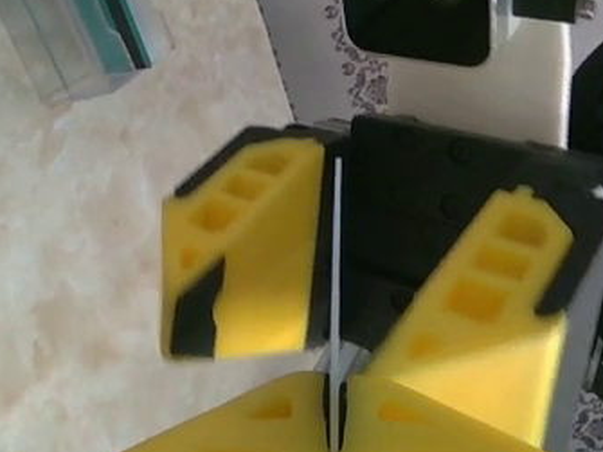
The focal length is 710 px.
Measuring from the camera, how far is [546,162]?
0.534 feet

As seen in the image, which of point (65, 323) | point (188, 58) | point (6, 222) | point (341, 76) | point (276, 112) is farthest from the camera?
point (341, 76)

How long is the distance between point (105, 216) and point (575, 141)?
0.282 metres

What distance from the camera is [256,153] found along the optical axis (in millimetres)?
179

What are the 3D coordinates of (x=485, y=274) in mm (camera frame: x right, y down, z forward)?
(35, 9, 136)

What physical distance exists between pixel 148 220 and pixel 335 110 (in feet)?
1.044

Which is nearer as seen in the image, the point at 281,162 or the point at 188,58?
the point at 281,162

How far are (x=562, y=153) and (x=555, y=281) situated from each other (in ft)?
0.182

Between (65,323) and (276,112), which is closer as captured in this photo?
(65,323)

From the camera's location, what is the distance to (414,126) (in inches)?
7.32

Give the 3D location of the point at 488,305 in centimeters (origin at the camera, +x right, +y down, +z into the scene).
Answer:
(3.5, 1.5, 13.3)

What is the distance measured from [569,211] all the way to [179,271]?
0.270 feet

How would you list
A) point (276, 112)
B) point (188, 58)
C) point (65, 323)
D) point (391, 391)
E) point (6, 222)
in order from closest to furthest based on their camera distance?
point (391, 391) < point (6, 222) < point (65, 323) < point (188, 58) < point (276, 112)

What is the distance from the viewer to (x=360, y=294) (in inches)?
8.15

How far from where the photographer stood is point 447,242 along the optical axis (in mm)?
191

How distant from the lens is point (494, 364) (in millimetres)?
121

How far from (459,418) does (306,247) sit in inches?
4.04

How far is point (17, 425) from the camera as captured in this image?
0.354 m

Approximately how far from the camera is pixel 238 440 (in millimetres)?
75

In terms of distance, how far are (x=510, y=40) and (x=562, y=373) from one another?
85mm

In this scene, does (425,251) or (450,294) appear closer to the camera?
(450,294)

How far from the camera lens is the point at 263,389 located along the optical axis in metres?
0.088

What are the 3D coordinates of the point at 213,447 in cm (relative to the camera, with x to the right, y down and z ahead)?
(-0.9, 2.2, 7.4)
